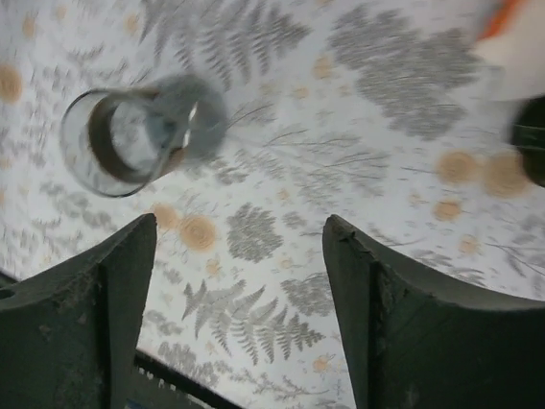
gripper lateral delta to the white-and-orange pack at [522, 30]: right: 21.4 cm
fingertips to the white-and-orange pack at [522, 30] along approach axis: 18.1 cm
